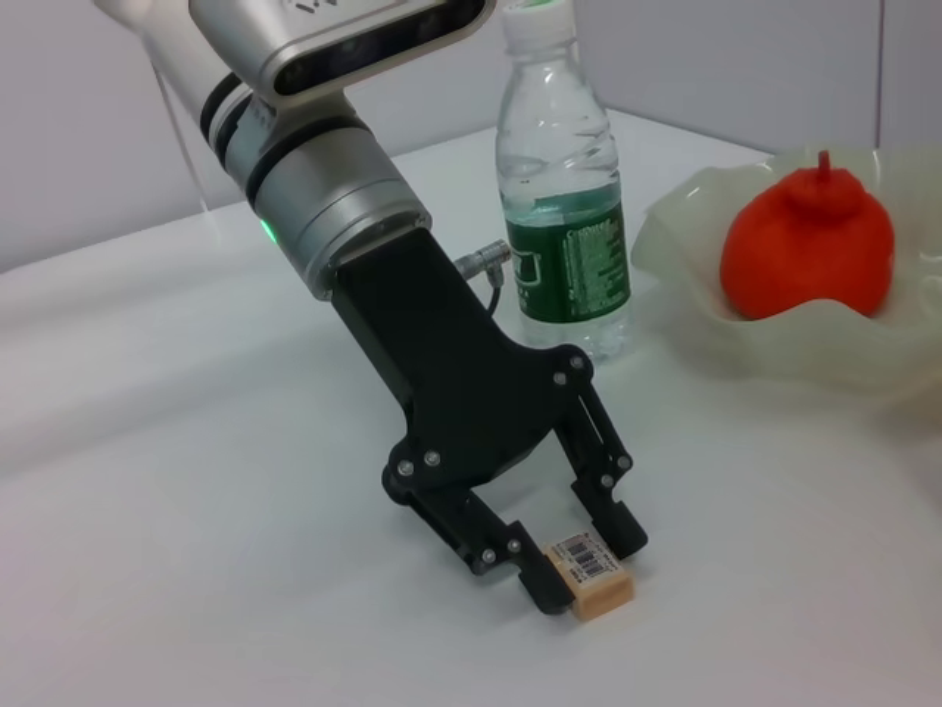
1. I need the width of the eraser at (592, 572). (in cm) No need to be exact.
Roughly 2 cm.
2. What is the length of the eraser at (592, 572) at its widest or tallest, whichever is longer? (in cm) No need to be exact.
Roughly 3 cm.
